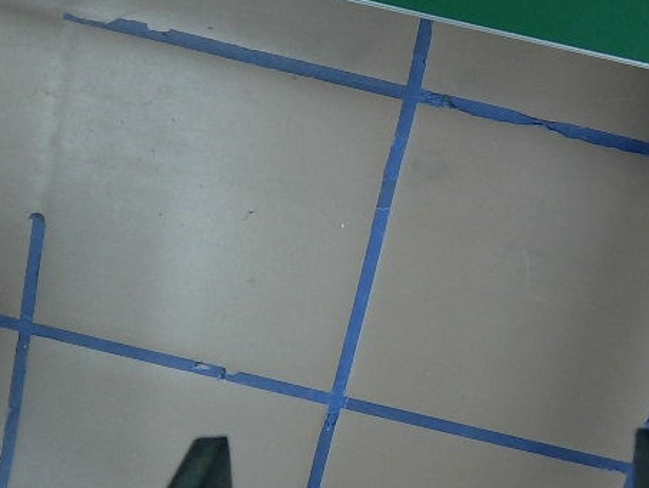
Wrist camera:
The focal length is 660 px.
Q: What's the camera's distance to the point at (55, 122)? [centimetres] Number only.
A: 49.4
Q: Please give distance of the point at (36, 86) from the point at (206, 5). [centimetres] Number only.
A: 13.8
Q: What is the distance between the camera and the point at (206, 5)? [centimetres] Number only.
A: 46.1
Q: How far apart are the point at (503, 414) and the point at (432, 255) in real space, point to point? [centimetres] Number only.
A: 13.8
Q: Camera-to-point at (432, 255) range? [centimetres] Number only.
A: 48.6
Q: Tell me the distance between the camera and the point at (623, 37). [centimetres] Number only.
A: 36.7
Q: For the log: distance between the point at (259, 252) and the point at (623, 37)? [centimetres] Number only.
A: 28.7
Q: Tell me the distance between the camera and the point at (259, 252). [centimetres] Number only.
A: 50.1
